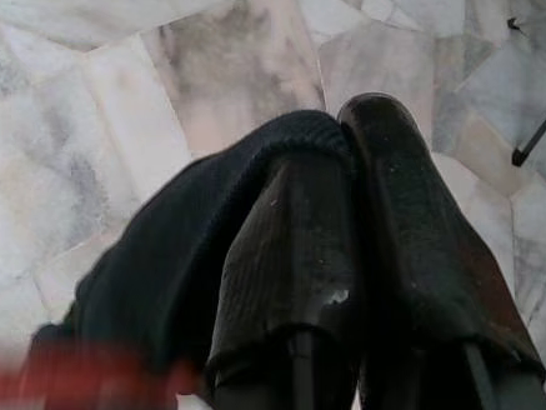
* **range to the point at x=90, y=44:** 35.2 in
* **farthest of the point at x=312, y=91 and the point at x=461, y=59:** the point at x=461, y=59
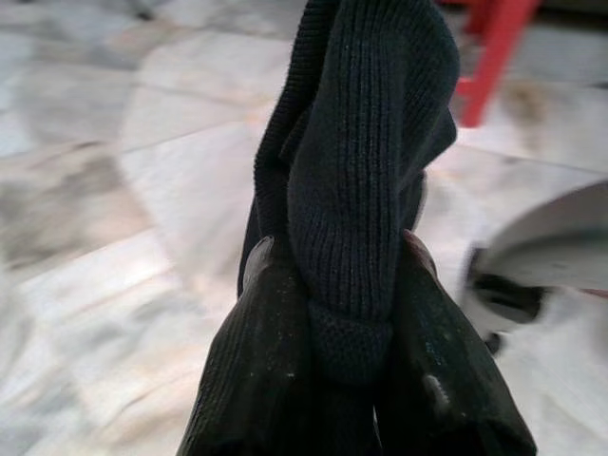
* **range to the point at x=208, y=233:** 34.3 in
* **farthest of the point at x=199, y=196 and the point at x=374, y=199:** the point at x=199, y=196
